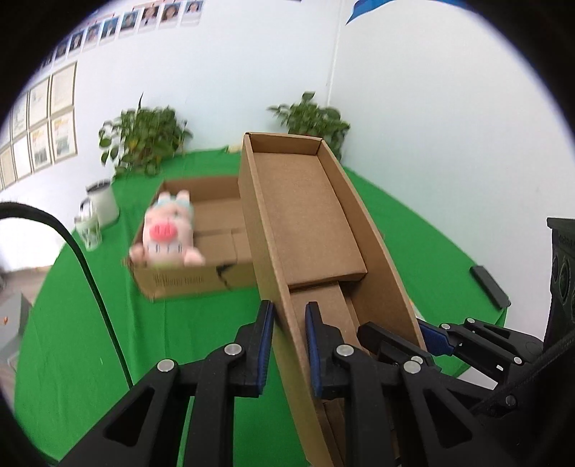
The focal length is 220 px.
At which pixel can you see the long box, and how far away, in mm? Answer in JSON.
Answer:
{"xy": [309, 223], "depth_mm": 163}

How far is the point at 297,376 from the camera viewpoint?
0.09 metres

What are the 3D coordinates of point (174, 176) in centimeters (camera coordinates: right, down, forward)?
(-45.7, -28.7, 75.7)

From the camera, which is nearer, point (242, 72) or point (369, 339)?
point (369, 339)

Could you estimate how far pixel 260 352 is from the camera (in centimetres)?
7.5

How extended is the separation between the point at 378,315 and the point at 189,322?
0.872ft

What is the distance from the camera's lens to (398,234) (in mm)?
589

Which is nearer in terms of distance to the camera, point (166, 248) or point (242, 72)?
point (166, 248)

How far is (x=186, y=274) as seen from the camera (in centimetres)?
29.2

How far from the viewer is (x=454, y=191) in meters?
0.59

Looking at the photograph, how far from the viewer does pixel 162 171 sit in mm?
812

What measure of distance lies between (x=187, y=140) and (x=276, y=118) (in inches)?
21.56

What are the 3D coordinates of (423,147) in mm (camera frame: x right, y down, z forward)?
(514, -387, 667)

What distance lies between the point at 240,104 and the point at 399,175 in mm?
944

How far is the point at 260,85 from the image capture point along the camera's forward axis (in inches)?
40.11

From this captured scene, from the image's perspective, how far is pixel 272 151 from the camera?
0.20 metres

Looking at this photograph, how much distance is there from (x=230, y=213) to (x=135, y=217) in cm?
27.3

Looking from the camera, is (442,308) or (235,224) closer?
(442,308)
